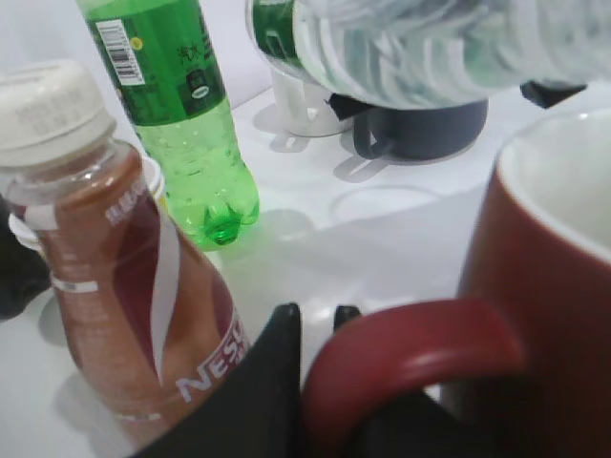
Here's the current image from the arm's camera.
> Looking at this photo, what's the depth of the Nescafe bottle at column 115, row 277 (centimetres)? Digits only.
13.6
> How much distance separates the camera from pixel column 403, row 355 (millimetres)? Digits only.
67
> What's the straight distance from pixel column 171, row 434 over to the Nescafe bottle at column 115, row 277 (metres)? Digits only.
0.080
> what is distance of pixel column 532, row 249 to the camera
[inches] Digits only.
2.7
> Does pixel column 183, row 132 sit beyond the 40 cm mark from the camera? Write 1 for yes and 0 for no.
0
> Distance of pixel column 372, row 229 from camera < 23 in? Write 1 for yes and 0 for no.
1
